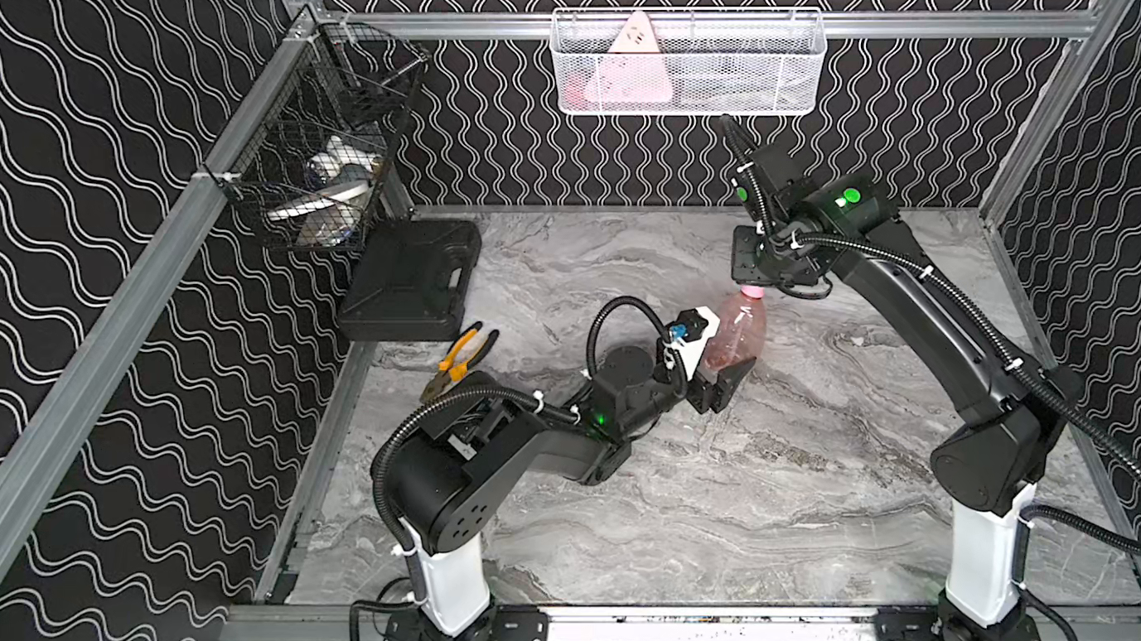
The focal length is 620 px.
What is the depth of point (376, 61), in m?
1.02
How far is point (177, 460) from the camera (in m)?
0.70
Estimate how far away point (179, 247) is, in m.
0.65
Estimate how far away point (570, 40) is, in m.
0.95
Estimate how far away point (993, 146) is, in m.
1.16
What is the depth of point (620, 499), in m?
0.87
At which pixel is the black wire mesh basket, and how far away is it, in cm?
(308, 172), 86.0 cm
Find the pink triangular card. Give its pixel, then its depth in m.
(634, 70), 0.899 m
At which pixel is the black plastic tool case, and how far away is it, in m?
(407, 278), 1.058 m
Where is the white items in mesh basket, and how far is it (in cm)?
(329, 210), 75.2 cm
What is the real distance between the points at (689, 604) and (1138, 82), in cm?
95.8
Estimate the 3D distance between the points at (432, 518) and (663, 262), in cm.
73.8
